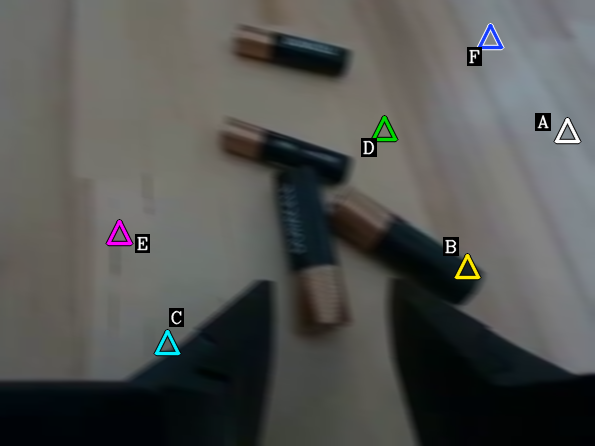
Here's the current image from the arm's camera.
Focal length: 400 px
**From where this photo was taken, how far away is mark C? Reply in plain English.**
10.3 cm or so.

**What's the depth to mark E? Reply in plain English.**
11.2 cm, roughly.

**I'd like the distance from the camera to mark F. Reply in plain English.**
About 19.0 cm from the camera.

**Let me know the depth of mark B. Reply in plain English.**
Roughly 12.1 cm from the viewpoint.

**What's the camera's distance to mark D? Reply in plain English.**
The depth is 15.1 cm.

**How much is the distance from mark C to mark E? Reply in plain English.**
~3.4 cm

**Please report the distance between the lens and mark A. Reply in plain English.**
Mark A sits about 17.4 cm away.

